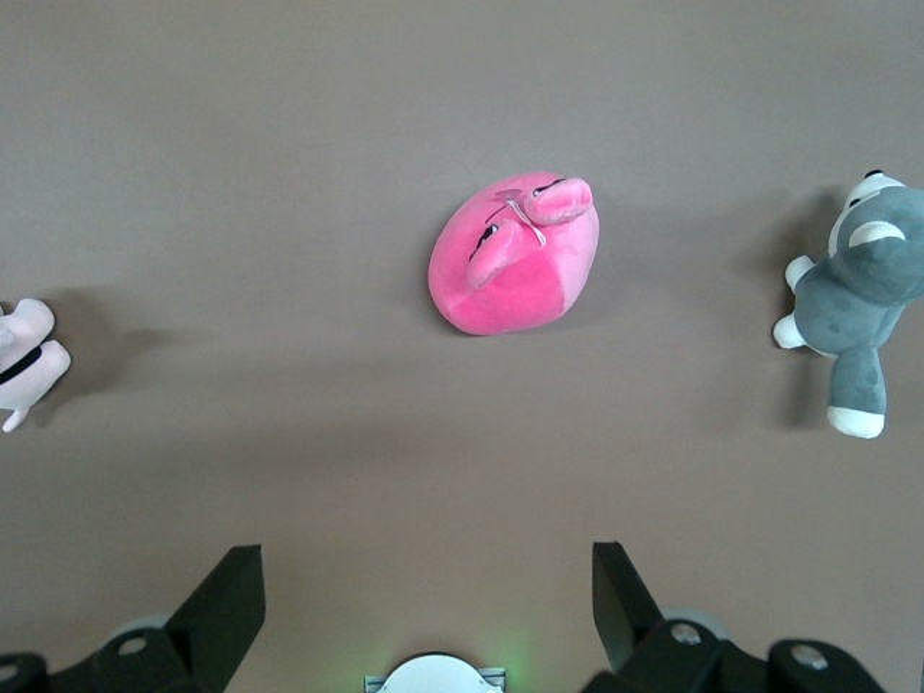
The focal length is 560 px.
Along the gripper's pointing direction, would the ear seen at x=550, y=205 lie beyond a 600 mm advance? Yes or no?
no

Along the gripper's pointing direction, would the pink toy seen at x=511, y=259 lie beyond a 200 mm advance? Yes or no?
yes

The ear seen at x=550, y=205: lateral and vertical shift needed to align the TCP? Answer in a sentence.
To point right at the ear seen at x=550, y=205, I need to shift 85 mm right and 143 mm up.

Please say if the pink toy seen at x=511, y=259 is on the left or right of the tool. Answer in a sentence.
Horizontally, the pink toy seen at x=511, y=259 is offset from the gripper to the right.

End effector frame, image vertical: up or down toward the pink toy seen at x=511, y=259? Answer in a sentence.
Pointing the TCP at the pink toy seen at x=511, y=259 means moving it in the image up.

